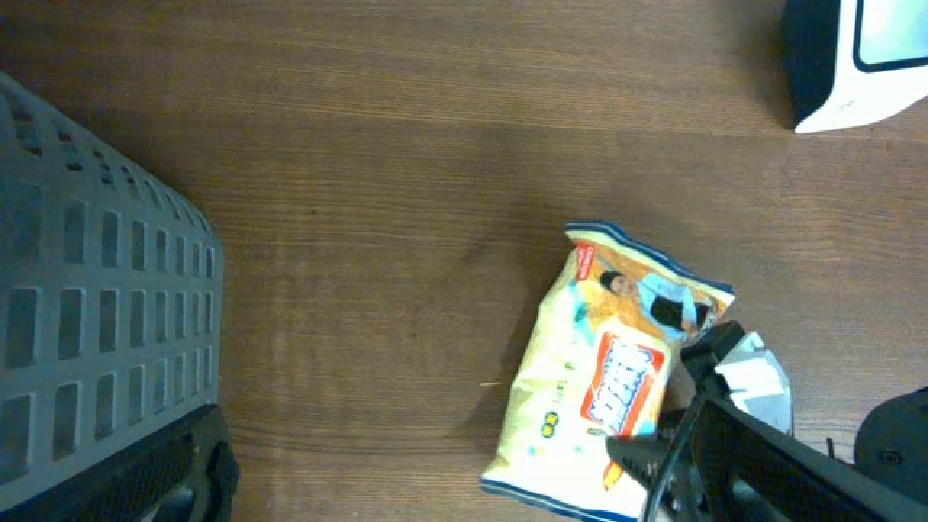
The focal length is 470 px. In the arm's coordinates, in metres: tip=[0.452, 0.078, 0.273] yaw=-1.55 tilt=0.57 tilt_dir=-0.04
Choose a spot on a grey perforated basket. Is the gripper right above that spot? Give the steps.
Grey perforated basket: at (110, 247)
Where the gripper would land: (449, 344)
Error right in the image ≈ -0.150 m
Error up in the image ≈ 0.050 m
Image right, in the arm's axes = (cos(yaw), sin(yaw)) = (cos(-1.55), sin(-1.55)) = (0.021, -1.000)
Image up, in the arm's axes = (-sin(yaw), cos(yaw)) = (1.000, 0.021)
Move = error right * image right + error up * image up = -0.150 * (0.021, -1.000) + 0.050 * (1.000, 0.021) = (0.047, 0.151) m
Goal = tip + move = (0.452, 0.078) + (0.047, 0.151) = (0.499, 0.229) m
Distance to move = sqrt(0.047^2 + 0.151^2) = 0.158 m
Lined up (within 0.02 m)? 0.158 >= 0.02, so no
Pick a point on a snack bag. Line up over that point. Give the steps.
Snack bag: at (630, 305)
Where the gripper would land: (449, 344)
Error right in the image ≈ 0.129 m
Error up in the image ≈ 0.031 m
Image right, in the arm's axes = (cos(yaw), sin(yaw)) = (cos(-1.55), sin(-1.55)) = (0.021, -1.000)
Image up, in the arm's axes = (-sin(yaw), cos(yaw)) = (1.000, 0.021)
Move = error right * image right + error up * image up = 0.129 * (0.021, -1.000) + 0.031 * (1.000, 0.021) = (0.034, -0.128) m
Goal = tip + move = (0.452, 0.078) + (0.034, -0.128) = (0.486, -0.050) m
Distance to move = sqrt(0.034^2 + (-0.128)^2) = 0.132 m
Already lined up (within 0.02 m)? 0.132 >= 0.02, so no
